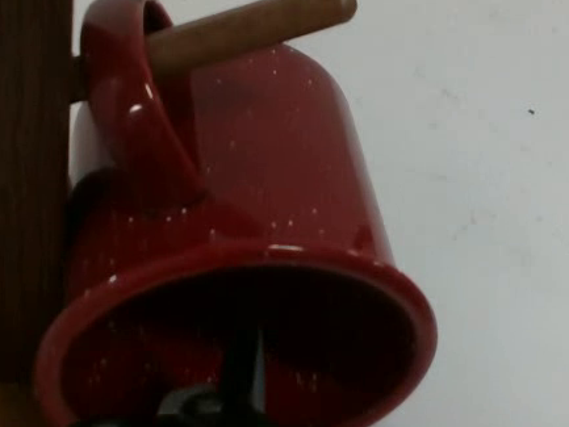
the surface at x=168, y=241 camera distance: 17 cm
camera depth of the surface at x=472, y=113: 41 cm
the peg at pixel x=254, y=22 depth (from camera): 16 cm
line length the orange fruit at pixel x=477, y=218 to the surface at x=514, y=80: can't see any orange fruit
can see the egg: no
